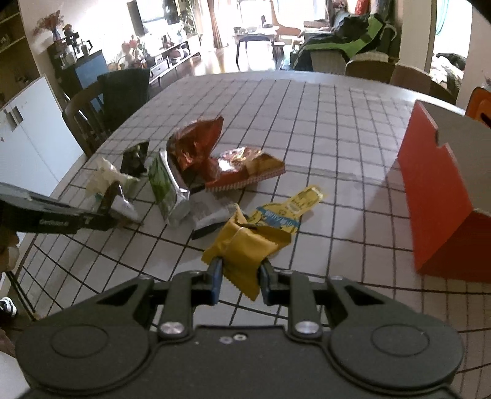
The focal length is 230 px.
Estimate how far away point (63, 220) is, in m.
0.148
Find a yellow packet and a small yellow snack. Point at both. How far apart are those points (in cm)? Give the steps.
Yellow packet: pixel (284, 216), depth ≈ 24.8 cm
Small yellow snack: pixel (242, 244), depth ≈ 13.7 cm
Difference in the image plane ≈ 4.8 cm
Depth difference = 24.8 - 13.7 = 11.1 cm
Straight-line distance = √(difference in the image plane² + depth difference²) = √(4.8² + 11.1²) = 12.1 cm
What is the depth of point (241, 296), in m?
0.209
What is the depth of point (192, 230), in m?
0.259
